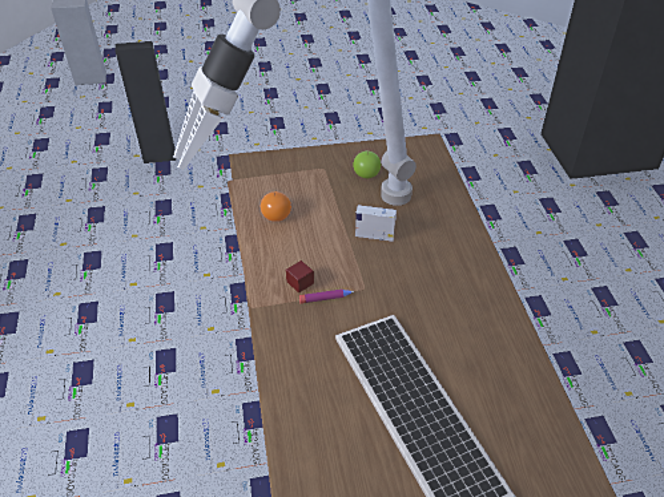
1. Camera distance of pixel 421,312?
1.40m.
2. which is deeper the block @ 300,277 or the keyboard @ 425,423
The block.
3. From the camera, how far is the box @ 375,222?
1.53m.
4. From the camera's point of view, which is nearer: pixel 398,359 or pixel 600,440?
Pixel 398,359.
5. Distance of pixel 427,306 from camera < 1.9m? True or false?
True.
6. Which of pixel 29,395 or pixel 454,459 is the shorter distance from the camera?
Pixel 454,459.
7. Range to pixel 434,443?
1.17m.
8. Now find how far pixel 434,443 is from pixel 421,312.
0.31m.
